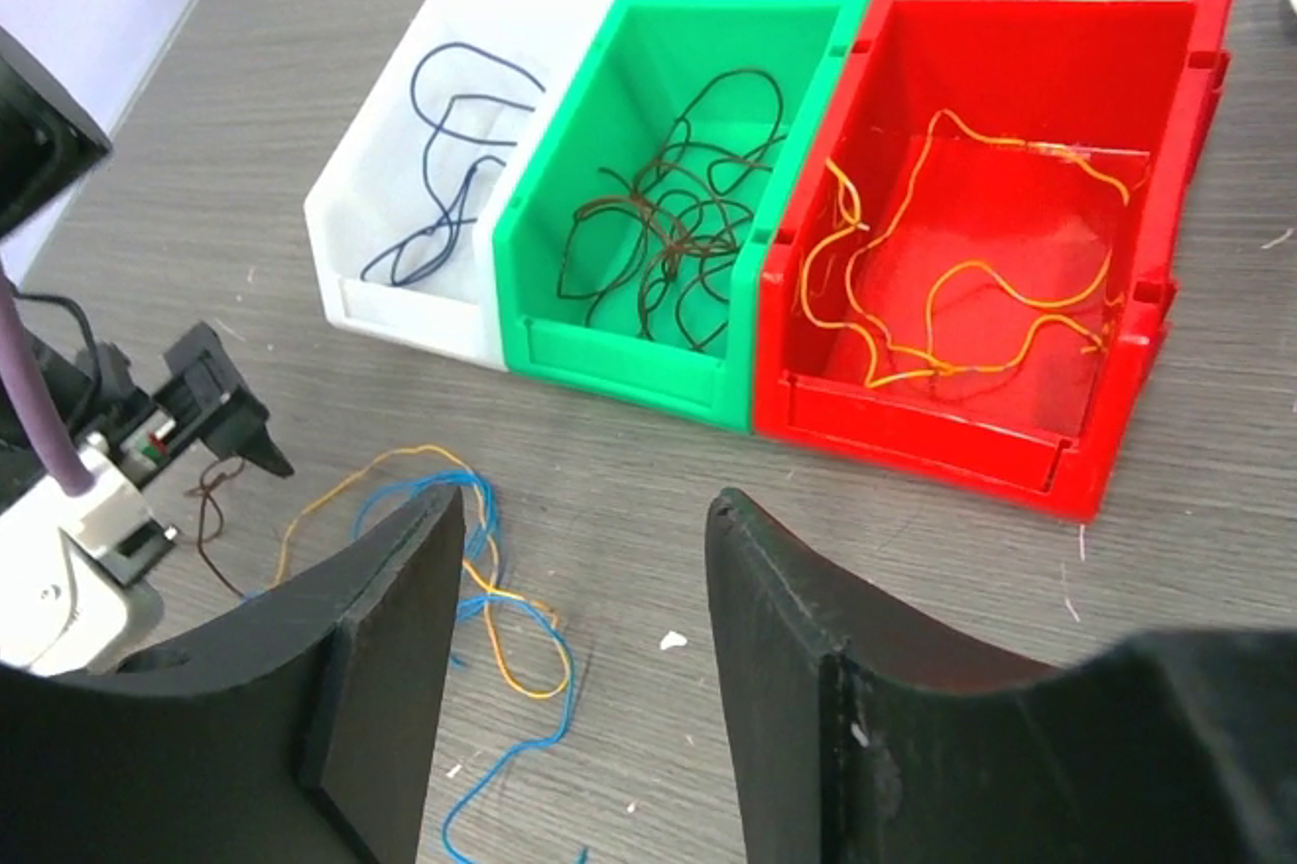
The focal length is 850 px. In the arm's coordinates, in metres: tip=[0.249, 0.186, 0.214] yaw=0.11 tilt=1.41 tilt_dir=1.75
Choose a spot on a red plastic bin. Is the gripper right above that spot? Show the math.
Red plastic bin: at (1077, 75)
Going straight down, the gripper lands at: (804, 704)
Gap right in the image ~ 0.141 m
Gap up in the image ~ 0.213 m
Image right, in the arm's axes = (cos(yaw), sin(yaw)) = (cos(0.11), sin(0.11)) = (0.994, 0.110)
Image up, in the arm's axes = (-sin(yaw), cos(yaw)) = (-0.110, 0.994)
Move = gap right * image right + gap up * image up = 0.141 * (0.994, 0.110) + 0.213 * (-0.110, 0.994) = (0.117, 0.227) m
Goal = tip + move = (0.249, 0.186) + (0.117, 0.227) = (0.366, 0.413) m
Distance to move = sqrt(0.117**2 + 0.227**2) = 0.255 m
Lined up (within 0.02 m)? 0.255 >= 0.02, so no
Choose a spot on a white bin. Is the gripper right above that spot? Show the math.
White bin: at (534, 28)
Going straight down, the gripper lands at: (804, 704)
Gap right in the image ~ -0.080 m
Gap up in the image ~ 0.317 m
Image right, in the arm's axes = (cos(yaw), sin(yaw)) = (cos(0.11), sin(0.11)) = (0.994, 0.110)
Image up, in the arm's axes = (-sin(yaw), cos(yaw)) = (-0.110, 0.994)
Move = gap right * image right + gap up * image up = -0.080 * (0.994, 0.110) + 0.317 * (-0.110, 0.994) = (-0.114, 0.306) m
Goal = tip + move = (0.249, 0.186) + (-0.114, 0.306) = (0.135, 0.492) m
Distance to move = sqrt((-0.114)**2 + 0.306**2) = 0.327 m
Lined up (within 0.02 m)? 0.327 >= 0.02, so no
